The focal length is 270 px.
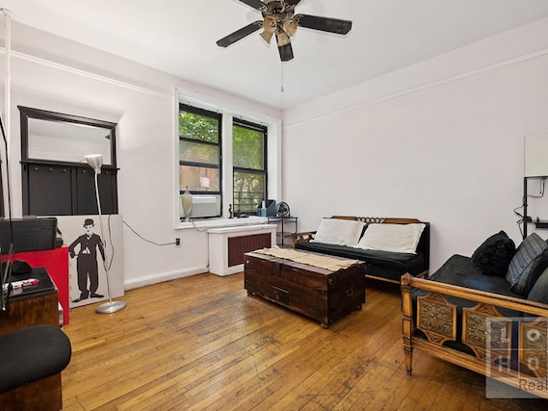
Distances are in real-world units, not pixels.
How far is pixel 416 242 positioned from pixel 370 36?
248 centimetres

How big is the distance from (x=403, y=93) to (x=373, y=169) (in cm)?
111

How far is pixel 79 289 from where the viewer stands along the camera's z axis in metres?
2.86

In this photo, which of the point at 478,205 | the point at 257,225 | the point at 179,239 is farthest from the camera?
the point at 257,225

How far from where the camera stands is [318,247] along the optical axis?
12.5 ft

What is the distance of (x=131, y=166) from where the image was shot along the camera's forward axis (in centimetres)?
341

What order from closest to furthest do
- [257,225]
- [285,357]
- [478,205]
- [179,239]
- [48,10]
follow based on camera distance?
1. [285,357]
2. [48,10]
3. [478,205]
4. [179,239]
5. [257,225]

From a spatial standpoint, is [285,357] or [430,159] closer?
[285,357]

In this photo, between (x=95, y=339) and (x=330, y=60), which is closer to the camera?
(x=95, y=339)

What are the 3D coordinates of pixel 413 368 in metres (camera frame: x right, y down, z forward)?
(0.95, 1.11, 1.82)

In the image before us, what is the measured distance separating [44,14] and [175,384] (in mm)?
3511

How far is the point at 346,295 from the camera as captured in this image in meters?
2.54

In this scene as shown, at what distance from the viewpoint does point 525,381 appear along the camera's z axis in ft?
4.44

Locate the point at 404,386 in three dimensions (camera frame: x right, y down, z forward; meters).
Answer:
(0.80, 1.11, 1.64)

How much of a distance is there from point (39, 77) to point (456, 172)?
4.82 m

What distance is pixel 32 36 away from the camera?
2730 mm

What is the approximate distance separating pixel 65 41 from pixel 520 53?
492 centimetres

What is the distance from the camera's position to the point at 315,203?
15.9ft

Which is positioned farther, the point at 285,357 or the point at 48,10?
the point at 48,10

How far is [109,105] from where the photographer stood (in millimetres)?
3253

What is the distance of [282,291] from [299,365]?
0.89m

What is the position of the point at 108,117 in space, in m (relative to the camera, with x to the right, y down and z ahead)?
(-2.00, -1.06, 3.22)

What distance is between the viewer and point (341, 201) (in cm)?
446
